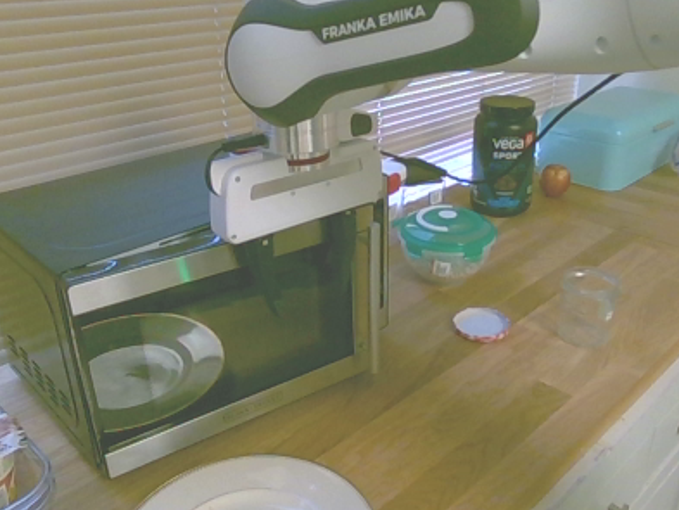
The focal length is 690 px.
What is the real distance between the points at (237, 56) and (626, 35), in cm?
27.9
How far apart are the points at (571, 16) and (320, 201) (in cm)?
35.7
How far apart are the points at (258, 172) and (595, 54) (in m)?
0.338
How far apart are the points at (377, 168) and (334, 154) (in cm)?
6.3
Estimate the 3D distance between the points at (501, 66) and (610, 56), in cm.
6.7
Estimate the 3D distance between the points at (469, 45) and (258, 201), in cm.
29.9
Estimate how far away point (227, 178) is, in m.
0.646
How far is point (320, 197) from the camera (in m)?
0.720
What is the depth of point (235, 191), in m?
0.652
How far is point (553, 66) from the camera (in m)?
0.453
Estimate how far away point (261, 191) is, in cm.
67.4
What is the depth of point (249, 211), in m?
0.668
